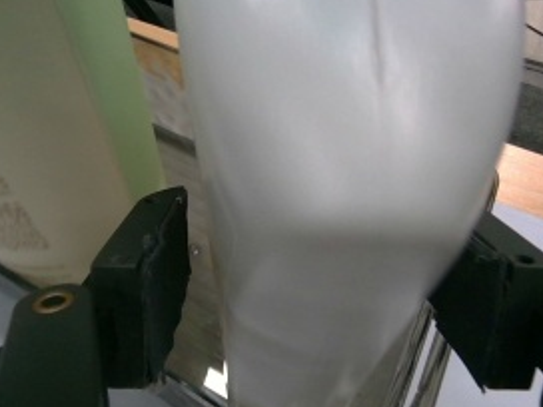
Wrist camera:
How far does the camera sit from the spot at [414, 366]? Use meters.
Answer:
About 0.201 meters.
Work out how far the spot at [6, 182] is from the spot at [524, 352]. Use meters.
Answer:
About 0.132 meters.
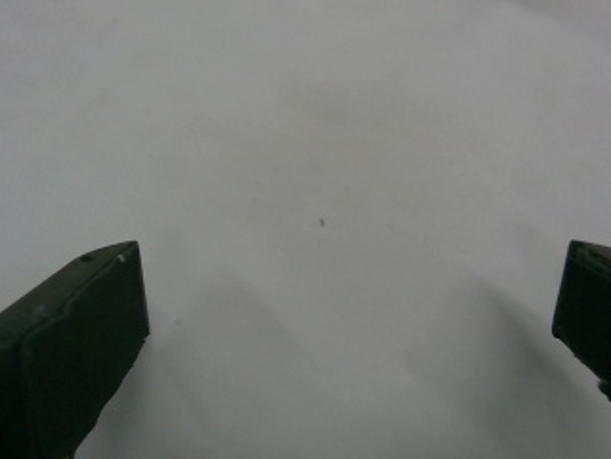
How far does the camera sit from the spot at [388, 341]? Use meters.
Answer:
About 0.101 meters.
Work out how far the spot at [388, 341] is from the spot at [348, 245]. Use meters.
Answer:
About 0.027 meters.
